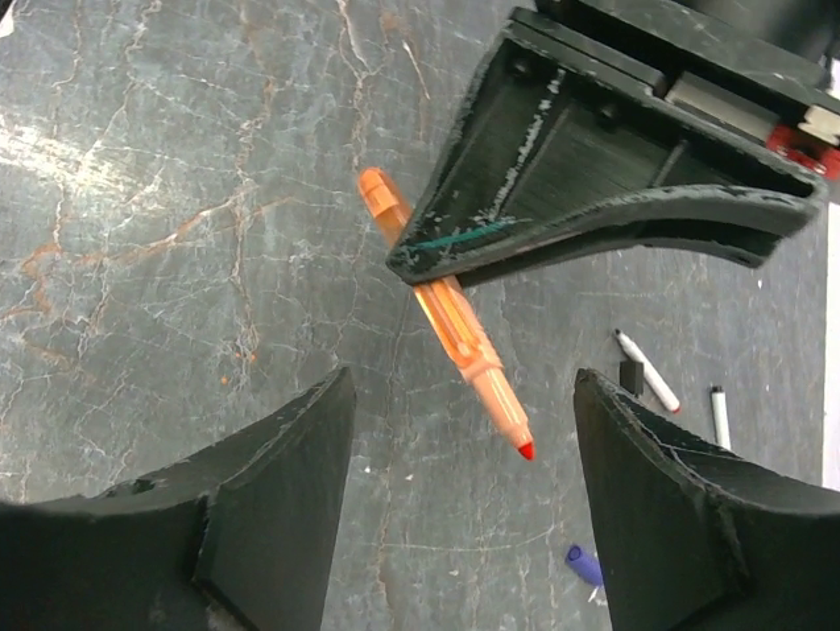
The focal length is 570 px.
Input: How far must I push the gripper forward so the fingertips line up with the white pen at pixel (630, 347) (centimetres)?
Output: about 15.2 cm
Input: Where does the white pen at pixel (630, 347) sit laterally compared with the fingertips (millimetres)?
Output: 113 mm to the right
